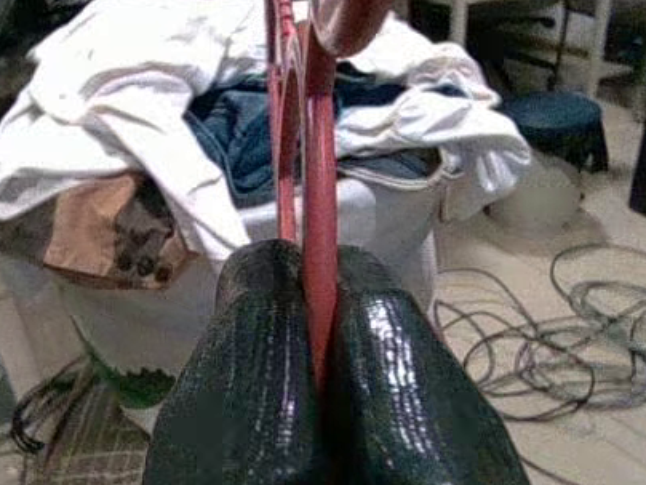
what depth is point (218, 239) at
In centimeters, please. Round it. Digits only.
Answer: 37
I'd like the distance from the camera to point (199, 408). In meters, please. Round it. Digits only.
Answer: 0.06
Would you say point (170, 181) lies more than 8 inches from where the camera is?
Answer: yes
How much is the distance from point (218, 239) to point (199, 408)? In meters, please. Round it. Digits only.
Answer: 0.31
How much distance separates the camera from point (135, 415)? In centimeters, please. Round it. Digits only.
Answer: 54
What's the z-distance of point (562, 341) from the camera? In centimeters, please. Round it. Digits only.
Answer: 124
